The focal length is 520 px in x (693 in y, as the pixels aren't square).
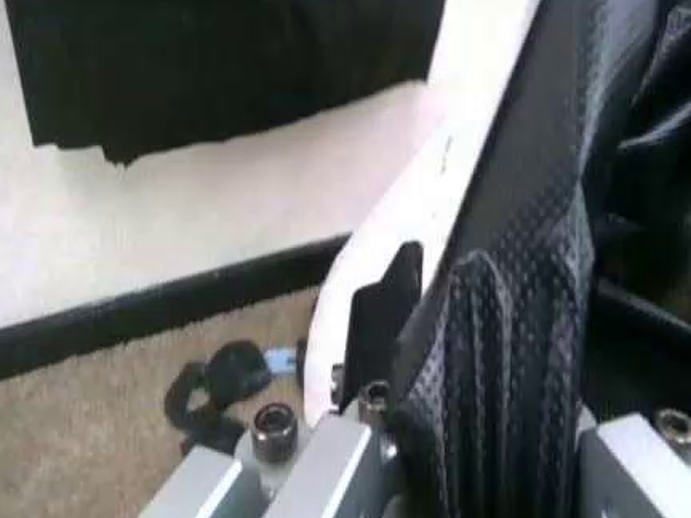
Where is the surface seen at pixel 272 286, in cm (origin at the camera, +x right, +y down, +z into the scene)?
(-8.4, 2.6, 63.0)

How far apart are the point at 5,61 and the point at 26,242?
13.0 centimetres

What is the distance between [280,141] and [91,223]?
18.2 cm

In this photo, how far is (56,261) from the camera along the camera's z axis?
0.50m

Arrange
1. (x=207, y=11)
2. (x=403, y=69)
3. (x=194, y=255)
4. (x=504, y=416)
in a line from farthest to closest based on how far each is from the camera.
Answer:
1. (x=194, y=255)
2. (x=403, y=69)
3. (x=207, y=11)
4. (x=504, y=416)

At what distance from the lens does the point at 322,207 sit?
0.60 meters

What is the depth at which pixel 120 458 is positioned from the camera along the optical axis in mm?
516

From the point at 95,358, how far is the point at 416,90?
1.325ft

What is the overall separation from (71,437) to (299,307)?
255 mm

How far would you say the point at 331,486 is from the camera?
7.2 centimetres

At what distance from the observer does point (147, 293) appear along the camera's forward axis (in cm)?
56.4

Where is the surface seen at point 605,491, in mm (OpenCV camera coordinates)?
(40, 26, 74)

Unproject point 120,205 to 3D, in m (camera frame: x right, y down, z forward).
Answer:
(-0.205, -0.037, 0.497)

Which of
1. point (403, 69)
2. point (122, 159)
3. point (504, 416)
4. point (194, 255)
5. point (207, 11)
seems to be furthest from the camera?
point (194, 255)

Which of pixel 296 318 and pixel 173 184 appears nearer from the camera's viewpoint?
pixel 173 184

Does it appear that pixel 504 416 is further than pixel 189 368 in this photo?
No

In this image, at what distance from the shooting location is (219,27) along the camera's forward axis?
1.230ft

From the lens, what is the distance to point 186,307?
23.29 inches

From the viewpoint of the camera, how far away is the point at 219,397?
1.845 feet

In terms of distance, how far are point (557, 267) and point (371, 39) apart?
0.39 metres

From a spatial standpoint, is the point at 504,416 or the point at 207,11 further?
the point at 207,11

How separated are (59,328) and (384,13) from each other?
0.39 metres

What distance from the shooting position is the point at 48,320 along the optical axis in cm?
53.1
